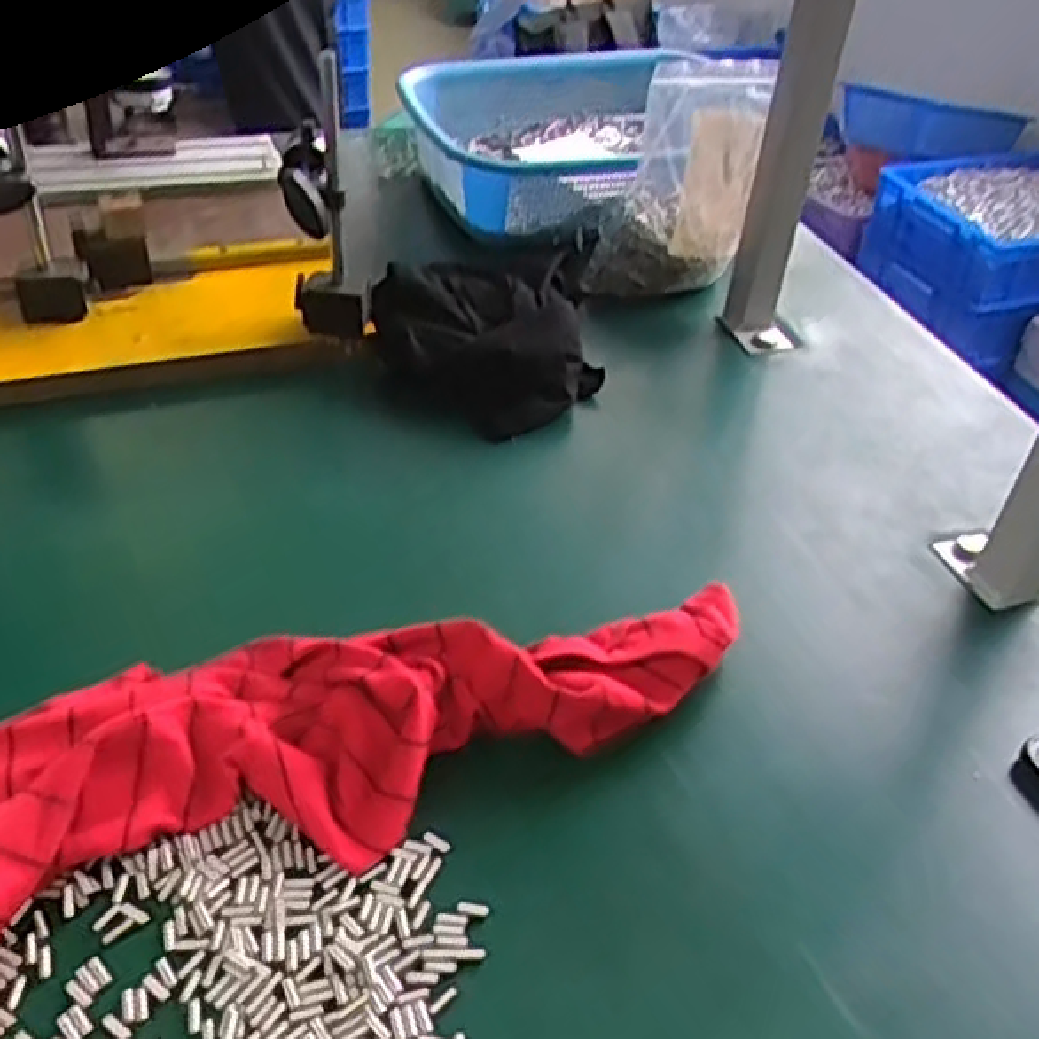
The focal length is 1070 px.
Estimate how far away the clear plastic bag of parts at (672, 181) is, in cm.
80.6
